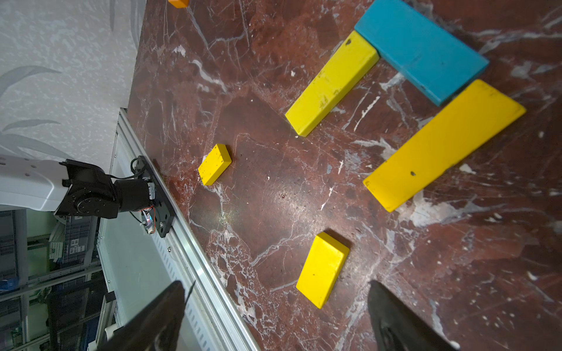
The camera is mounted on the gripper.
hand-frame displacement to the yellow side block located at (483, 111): 0.13 m to the right, 0.07 m up, 0.06 m forward
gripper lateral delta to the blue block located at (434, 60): 0.11 m to the right
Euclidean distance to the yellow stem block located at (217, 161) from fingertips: 0.21 m
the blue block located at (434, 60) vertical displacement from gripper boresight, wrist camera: 0.09 m up
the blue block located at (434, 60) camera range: 0.13 m
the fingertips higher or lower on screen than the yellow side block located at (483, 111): lower
